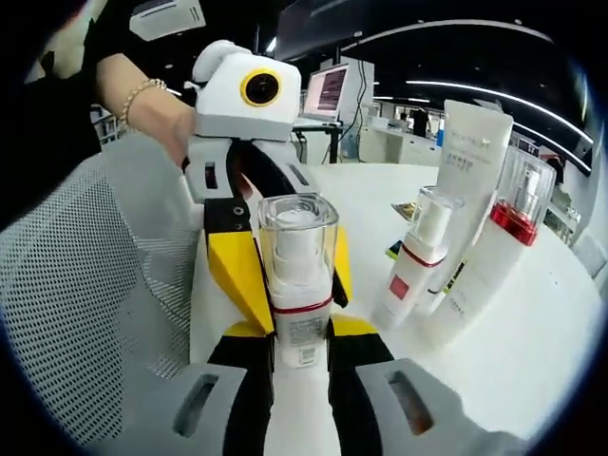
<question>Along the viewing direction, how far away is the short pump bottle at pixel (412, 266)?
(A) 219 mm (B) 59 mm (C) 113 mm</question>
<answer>C</answer>
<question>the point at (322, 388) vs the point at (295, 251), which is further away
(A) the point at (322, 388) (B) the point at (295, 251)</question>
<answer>A</answer>
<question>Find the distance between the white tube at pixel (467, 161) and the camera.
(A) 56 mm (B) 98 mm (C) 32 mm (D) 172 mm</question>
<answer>B</answer>
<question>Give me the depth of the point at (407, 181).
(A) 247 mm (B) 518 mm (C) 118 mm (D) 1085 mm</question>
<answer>B</answer>
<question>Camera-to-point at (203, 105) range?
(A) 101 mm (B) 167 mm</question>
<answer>A</answer>
